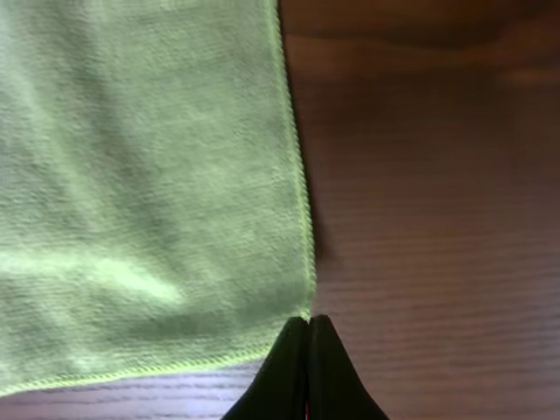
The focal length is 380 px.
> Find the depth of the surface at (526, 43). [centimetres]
15.6 cm, roughly.
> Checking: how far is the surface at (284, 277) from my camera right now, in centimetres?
17.1 cm from the camera.
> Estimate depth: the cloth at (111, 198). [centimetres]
Looks like 16.4 cm.
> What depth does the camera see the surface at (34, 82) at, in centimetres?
15.5 cm from the camera.
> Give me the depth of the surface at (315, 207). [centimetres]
Maybe 16.6 cm.
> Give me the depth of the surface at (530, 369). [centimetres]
Approximately 18.2 cm.
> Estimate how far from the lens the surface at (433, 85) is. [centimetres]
I'd say 15.8 cm.
